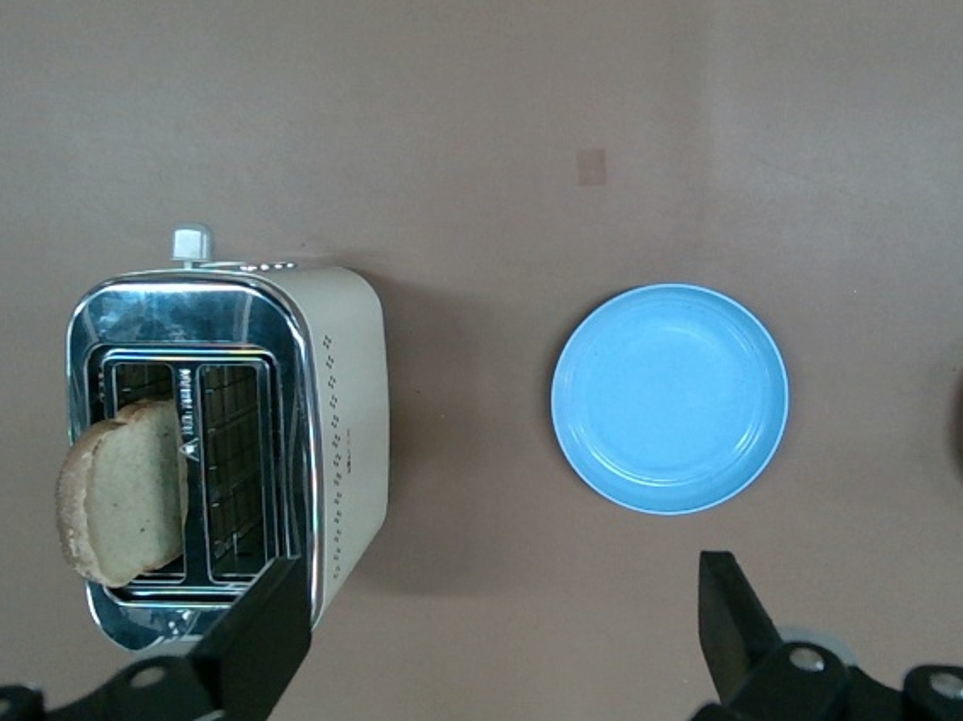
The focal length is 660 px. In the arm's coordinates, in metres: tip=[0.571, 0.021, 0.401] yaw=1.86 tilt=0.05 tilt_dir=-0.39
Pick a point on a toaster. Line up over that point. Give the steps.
Toaster: pixel (266, 354)
Where the gripper would land: (553, 332)
Offset right in the picture: about -0.166 m
Offset up in the picture: about 0.017 m (measured parallel to the ground, though from here the point appears below the landing spot)
Picture right, in the arm's axes = (cos(yaw), sin(yaw)) = (cos(1.86), sin(1.86)) = (-0.285, 0.958)
Picture up, in the arm's axes = (-sin(yaw), cos(yaw)) = (-0.958, -0.285)
Move = offset right * picture right + offset up * picture up = -0.166 * (-0.285, 0.958) + 0.017 * (-0.958, -0.285) = (0.031, -0.164) m
New position = tip + move = (0.571, 0.021) + (0.031, -0.164) = (0.602, -0.143) m
Distance to move = sqrt(0.031^2 + (-0.164)^2) = 0.167 m
Lined up before the move (within 0.02 m)? 0.167 >= 0.02, so no
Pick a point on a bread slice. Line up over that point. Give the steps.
Bread slice: pixel (123, 499)
Where the gripper would land: (553, 332)
Offset right in the picture: about -0.247 m
Offset up in the picture: about -0.063 m
Picture right, in the arm's axes = (cos(yaw), sin(yaw)) = (cos(1.86), sin(1.86)) = (-0.285, 0.958)
Picture up, in the arm's axes = (-sin(yaw), cos(yaw)) = (-0.958, -0.285)
Move = offset right * picture right + offset up * picture up = -0.247 * (-0.285, 0.958) + (-0.063) * (-0.958, -0.285) = (0.131, -0.219) m
New position = tip + move = (0.571, 0.021) + (0.131, -0.219) = (0.702, -0.198) m
Distance to move = sqrt(0.131^2 + (-0.219)^2) = 0.255 m
Lined up before the move (within 0.02 m)? 0.255 >= 0.02, so no
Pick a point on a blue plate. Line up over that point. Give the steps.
Blue plate: pixel (671, 397)
Where the gripper would land: (553, 332)
Offset right in the picture: about 0.100 m
Offset up in the picture: about -0.057 m
Picture right, in the arm's axes = (cos(yaw), sin(yaw)) = (cos(1.86), sin(1.86)) = (-0.285, 0.958)
Picture up, in the arm's axes = (-sin(yaw), cos(yaw)) = (-0.958, -0.285)
Move = offset right * picture right + offset up * picture up = 0.100 * (-0.285, 0.958) + (-0.057) * (-0.958, -0.285) = (0.026, 0.112) m
New position = tip + move = (0.571, 0.021) + (0.026, 0.112) = (0.597, 0.133) m
Distance to move = sqrt(0.026^2 + 0.112^2) = 0.115 m
Lined up before the move (within 0.02 m)? 0.115 >= 0.02, so no
